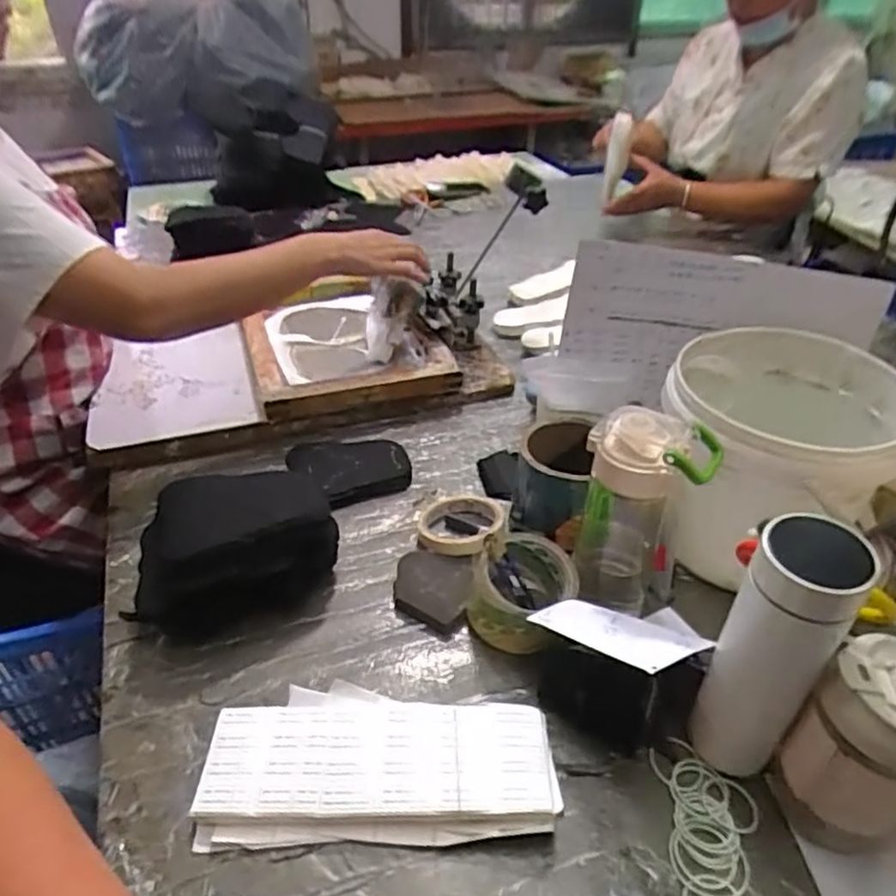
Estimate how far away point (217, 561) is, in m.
0.57
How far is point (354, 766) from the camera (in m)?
0.50
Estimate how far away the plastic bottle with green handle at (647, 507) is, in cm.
58.1
